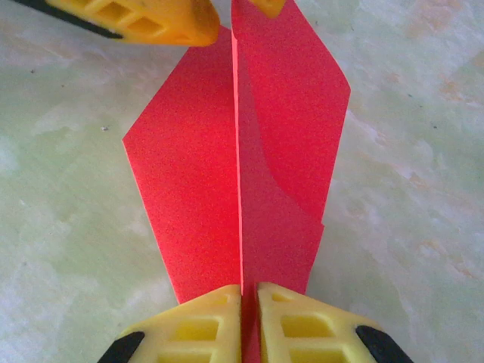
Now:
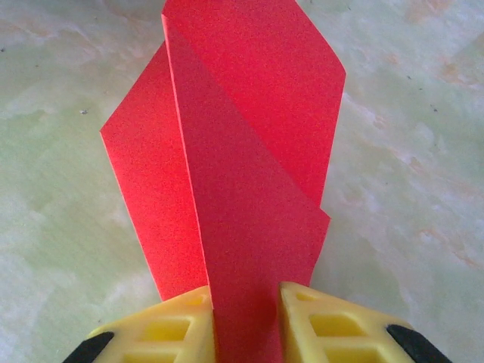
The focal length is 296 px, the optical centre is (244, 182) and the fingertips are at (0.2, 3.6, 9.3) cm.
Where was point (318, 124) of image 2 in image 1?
[322, 141]
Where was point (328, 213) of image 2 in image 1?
[324, 223]
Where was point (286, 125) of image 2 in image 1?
[294, 142]
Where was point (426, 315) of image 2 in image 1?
[425, 325]
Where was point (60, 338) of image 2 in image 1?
[83, 340]
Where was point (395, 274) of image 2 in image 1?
[396, 285]
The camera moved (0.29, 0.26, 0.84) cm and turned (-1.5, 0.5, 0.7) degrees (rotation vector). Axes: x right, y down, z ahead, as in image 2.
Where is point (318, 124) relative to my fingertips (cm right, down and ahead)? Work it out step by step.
Same point in image 1: (322, 141)
Lens distortion: small
Corrected for the turn = (322, 141) rotated by (1.5, -0.5, -0.7) degrees = (319, 132)
Parallax in y = 132 − 124 = 8 px, too small to triangulate
Depth by eye ≈ 13.8 cm
Right of the camera = (x − centre x) × depth / focal length = (318 − 244) × 13.8 / 296 = 3.5 cm
Down from the camera = (y − centre y) × depth / focal length = (124 − 182) × 13.8 / 296 = -2.7 cm
Offset = (right, down, depth) − fingertips = (3.5, -2.7, 13.8) − (0.2, 3.6, 9.3) = (3.3, -6.3, 4.5) cm
Would closing now pinch that exact spot? no
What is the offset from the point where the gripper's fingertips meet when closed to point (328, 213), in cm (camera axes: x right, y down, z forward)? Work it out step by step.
Same point in image 1: (324, 223)
Lens distortion: small
Corrected for the turn = (324, 223) rotated by (1.5, -0.5, -0.7) degrees = (321, 214)
Parallax in x = 321 − 328 = -7 px, too small to triangulate
Depth by eye ≈ 13.5 cm
Right of the camera = (x − centre x) × depth / focal length = (328 − 244) × 13.5 / 296 = 3.8 cm
Down from the camera = (y − centre y) × depth / focal length = (213 − 182) × 13.5 / 296 = 1.4 cm
Offset = (right, down, depth) − fingertips = (3.8, 1.4, 13.5) − (0.2, 3.6, 9.3) = (3.6, -2.2, 4.2) cm
Would closing now pinch that exact spot? no
